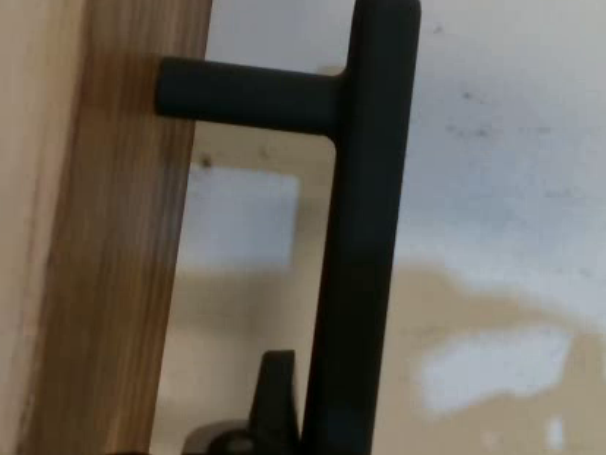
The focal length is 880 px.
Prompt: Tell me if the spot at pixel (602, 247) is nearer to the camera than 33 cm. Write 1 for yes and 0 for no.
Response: 1

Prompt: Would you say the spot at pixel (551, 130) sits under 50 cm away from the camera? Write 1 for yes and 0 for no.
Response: 1

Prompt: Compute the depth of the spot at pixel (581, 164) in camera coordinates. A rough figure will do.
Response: Roughly 26 cm.

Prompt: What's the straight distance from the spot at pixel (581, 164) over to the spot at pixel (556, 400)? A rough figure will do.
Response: Roughly 7 cm in a straight line.

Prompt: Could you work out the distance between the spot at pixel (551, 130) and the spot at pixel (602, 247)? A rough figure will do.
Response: Around 4 cm, point to point.

